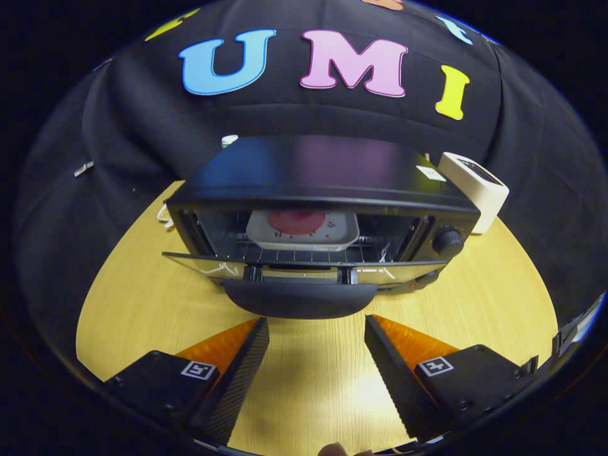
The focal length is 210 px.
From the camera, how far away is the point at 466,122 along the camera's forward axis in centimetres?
56.2

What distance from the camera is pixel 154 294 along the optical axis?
0.266 meters

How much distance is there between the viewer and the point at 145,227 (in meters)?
0.409

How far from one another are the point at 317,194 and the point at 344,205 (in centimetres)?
2.4

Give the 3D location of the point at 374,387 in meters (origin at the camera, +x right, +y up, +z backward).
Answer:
(0.082, -0.222, -0.167)

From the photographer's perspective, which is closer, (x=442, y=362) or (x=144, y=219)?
(x=442, y=362)

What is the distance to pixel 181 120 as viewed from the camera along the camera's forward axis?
0.545m

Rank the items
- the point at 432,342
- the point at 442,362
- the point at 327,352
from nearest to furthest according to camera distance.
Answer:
1. the point at 442,362
2. the point at 432,342
3. the point at 327,352

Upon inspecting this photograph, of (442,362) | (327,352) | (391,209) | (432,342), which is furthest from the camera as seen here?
(327,352)

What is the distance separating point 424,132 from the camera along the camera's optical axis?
62.1 centimetres

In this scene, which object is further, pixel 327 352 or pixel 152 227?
pixel 152 227

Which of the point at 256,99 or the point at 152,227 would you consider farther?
the point at 256,99

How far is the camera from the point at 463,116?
0.544 metres

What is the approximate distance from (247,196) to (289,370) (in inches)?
9.01

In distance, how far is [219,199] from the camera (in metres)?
0.164

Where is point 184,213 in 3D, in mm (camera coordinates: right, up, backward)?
(-114, 17, -174)

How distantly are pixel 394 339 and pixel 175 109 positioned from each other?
86.3 cm

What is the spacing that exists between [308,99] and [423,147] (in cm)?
48.6

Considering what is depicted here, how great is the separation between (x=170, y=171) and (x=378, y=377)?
37.41 inches

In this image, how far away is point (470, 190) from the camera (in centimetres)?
33.9

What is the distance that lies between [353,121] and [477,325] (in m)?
0.730

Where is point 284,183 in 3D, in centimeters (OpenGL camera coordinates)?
(-1.8, 4.5, -17.8)

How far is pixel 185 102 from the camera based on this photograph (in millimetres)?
498
